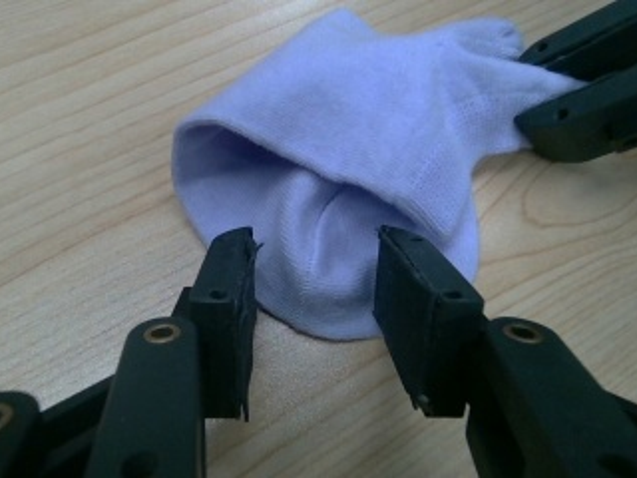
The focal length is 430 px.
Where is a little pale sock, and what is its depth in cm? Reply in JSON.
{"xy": [333, 150], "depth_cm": 9.0}
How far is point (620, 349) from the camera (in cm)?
11.0
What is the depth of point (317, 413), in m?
0.10
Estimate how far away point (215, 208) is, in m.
0.10
